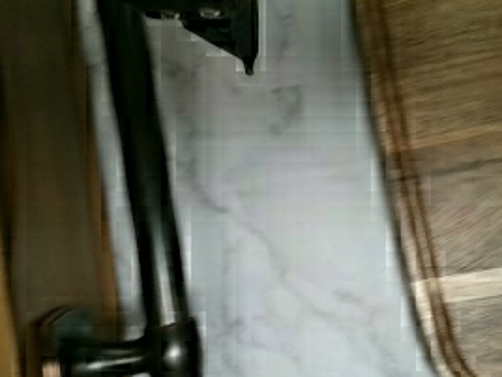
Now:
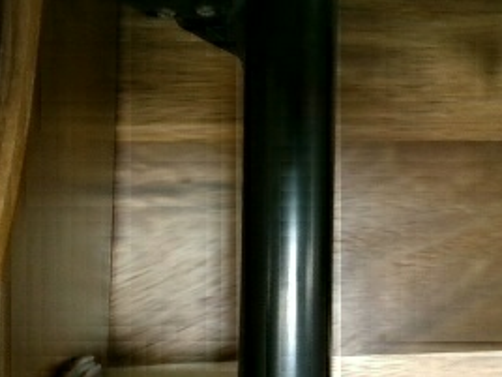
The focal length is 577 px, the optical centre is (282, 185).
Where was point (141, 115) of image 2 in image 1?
[446, 125]
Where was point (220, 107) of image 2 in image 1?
[491, 112]
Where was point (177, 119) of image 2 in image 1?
[467, 123]
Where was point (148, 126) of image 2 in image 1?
[451, 130]
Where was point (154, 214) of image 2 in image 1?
[463, 181]
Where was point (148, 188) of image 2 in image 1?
[457, 166]
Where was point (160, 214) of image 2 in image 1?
[467, 180]
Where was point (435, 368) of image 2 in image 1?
out of view
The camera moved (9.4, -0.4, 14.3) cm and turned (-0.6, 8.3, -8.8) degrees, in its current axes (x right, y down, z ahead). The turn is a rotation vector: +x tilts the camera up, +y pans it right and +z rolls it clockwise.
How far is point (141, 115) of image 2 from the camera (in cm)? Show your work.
Match in image 1: (446, 125)
Lens distortion: small
Corrected for the turn = (446, 125) rotated by (0.6, -8.3, 8.8) degrees = (366, 140)
Disparity in x = 366 - 141 = 225 px
Pixels from centre = 366 - 282 = 84 px
Depth = (focal length · move right - pixels from centre · move ahead) / disparity = (577 · 9.4 - 84 · 14.3) / 225 = (5423.8 - 1201.2) / 225 = 4222.6 / 225 = 18.8 cm
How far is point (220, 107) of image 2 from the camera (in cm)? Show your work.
Match in image 1: (491, 112)
Lens distortion: small
Corrected for the turn = (491, 112) rotated by (0.6, -8.3, 8.8) degrees = (410, 134)
Disparity in x = 410 - 220 = 190 px
Pixels from centre = 410 - 282 = 128 px
Depth = (focal length · move right - pixels from centre · move ahead) / disparity = (577 · 9.4 - 128 · 14.3) / 190 = (5423.8 - 1830.4) / 190 = 3593.4 / 190 = 18.9 cm
